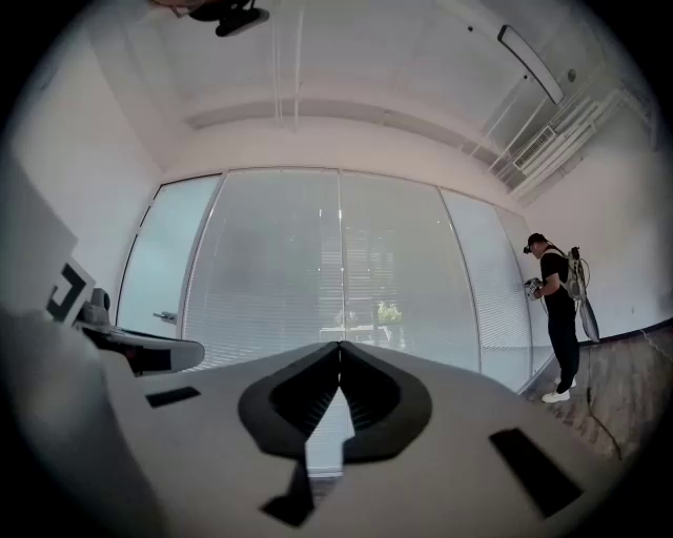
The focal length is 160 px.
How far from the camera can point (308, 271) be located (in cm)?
120.1

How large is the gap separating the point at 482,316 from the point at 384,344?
3.735 feet

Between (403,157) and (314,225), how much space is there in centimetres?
179.8

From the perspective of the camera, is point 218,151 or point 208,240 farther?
point 218,151

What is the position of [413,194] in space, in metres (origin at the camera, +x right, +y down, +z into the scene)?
(0.902, -0.844, 1.669)

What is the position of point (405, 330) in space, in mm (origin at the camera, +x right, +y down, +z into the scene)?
(529, 495, 1126)

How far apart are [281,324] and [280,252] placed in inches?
21.69

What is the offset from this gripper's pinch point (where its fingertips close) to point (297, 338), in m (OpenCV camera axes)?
(-0.268, 0.446, 0.918)

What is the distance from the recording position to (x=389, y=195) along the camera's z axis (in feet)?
5.260

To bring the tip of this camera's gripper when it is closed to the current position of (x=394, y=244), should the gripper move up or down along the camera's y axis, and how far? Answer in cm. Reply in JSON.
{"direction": "up", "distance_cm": 25.6}

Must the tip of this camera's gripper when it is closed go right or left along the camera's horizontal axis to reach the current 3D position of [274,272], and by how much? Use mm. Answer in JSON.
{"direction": "left", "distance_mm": 466}

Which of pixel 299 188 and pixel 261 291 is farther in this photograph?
pixel 299 188

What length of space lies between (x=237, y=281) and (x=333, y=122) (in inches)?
110.19

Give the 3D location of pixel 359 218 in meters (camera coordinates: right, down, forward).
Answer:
(0.206, -0.454, 1.436)

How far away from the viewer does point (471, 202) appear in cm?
184.5

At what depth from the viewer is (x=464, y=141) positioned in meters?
2.202

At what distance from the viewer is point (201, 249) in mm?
1151

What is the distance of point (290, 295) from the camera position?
1.123 m

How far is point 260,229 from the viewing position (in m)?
1.280

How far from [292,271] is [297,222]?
456 millimetres

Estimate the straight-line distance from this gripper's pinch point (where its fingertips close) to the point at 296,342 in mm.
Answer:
1058

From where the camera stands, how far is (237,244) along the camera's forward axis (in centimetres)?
120.9

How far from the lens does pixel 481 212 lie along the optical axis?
1.804m

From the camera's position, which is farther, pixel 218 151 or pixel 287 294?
pixel 218 151

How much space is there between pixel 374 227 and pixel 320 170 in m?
0.913
